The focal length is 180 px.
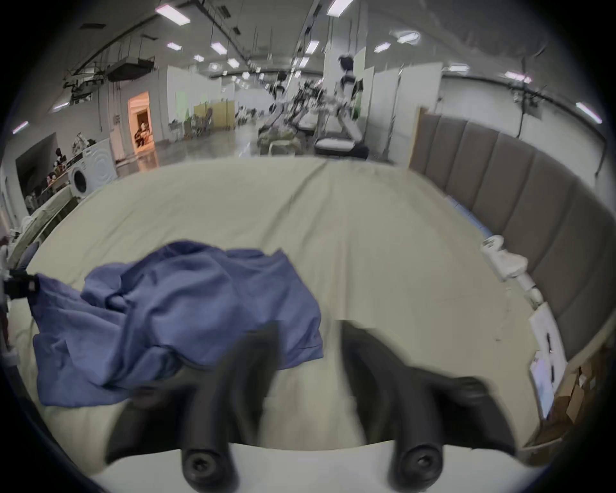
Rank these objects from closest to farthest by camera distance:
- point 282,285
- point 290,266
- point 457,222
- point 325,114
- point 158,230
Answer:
point 282,285 → point 290,266 → point 158,230 → point 457,222 → point 325,114

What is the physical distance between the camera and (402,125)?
2183 millimetres

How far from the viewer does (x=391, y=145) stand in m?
2.59

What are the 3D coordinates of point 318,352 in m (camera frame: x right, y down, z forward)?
(0.010, 0.108, 0.167)

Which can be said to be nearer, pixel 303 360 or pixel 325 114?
pixel 303 360

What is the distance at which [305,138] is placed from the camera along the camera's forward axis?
4.08 metres

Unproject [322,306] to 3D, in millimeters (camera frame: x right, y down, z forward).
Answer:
(18, 72, 212)

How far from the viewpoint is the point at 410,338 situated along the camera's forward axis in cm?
17.9

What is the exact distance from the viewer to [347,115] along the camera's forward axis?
188.4 cm

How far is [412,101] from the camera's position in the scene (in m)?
1.80

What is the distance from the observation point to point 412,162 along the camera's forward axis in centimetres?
79.6

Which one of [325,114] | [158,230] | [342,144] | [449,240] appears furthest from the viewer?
[325,114]

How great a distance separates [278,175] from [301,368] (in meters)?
0.54

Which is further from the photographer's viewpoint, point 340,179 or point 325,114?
point 325,114

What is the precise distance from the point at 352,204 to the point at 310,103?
183.19 inches

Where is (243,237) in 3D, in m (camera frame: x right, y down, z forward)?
(-0.110, -0.017, 0.300)

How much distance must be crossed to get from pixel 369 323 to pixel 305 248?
14.9 cm

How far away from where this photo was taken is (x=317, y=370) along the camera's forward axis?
0.502ft

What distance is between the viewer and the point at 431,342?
0.568 feet

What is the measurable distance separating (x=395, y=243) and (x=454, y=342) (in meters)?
0.20

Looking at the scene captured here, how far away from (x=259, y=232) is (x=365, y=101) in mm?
4357

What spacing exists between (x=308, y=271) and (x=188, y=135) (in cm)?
777.1

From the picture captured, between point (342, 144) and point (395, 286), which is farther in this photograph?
point (342, 144)
